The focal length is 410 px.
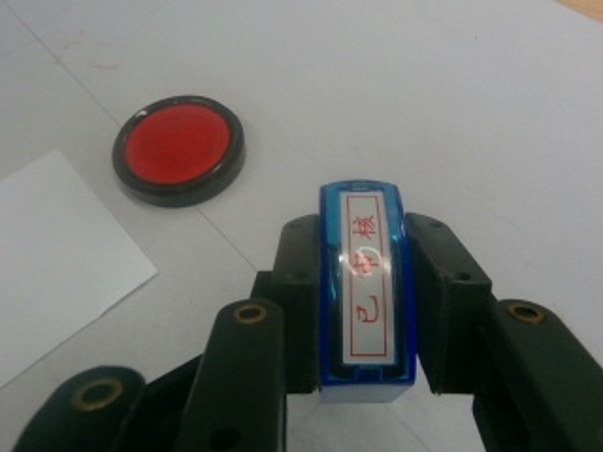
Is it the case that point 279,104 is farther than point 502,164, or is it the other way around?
point 279,104

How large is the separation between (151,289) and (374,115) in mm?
154

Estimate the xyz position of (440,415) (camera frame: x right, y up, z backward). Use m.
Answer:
(0.054, -0.075, -0.157)

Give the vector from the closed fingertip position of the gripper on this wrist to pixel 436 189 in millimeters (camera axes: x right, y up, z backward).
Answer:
(56, 28, -100)

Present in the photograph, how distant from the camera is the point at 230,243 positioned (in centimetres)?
20.1

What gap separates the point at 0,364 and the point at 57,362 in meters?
0.024

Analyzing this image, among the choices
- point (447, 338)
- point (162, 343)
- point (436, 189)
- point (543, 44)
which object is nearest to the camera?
point (447, 338)

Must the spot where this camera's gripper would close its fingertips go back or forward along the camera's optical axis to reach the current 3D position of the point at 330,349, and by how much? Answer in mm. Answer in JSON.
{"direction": "back", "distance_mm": 26}

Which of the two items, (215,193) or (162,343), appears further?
(215,193)

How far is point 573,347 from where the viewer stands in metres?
0.060

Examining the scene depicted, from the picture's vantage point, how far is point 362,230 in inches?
3.64

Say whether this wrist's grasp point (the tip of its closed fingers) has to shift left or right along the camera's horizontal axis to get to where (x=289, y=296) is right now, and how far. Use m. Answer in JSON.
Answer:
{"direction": "left", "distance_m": 0.018}

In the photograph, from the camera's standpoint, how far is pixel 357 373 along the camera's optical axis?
0.276ft

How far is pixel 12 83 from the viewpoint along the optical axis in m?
0.268

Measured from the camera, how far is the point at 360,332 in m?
0.085

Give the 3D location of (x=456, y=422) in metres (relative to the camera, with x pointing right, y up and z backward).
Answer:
(0.061, -0.077, -0.155)

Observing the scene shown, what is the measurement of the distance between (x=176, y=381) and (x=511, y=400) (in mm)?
53

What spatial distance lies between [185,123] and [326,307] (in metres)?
0.172

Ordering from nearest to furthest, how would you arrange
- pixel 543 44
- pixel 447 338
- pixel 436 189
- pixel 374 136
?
pixel 447 338 < pixel 436 189 < pixel 374 136 < pixel 543 44

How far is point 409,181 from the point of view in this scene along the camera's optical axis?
21.5 cm

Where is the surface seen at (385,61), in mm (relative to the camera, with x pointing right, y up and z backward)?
(55, 108, -265)

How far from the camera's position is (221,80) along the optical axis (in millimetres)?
262

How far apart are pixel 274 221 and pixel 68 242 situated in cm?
10.1

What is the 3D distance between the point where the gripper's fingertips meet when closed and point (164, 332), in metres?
0.108

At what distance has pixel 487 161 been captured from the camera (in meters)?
0.219

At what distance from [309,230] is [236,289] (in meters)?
0.100

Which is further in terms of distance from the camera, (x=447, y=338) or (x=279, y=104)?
(x=279, y=104)
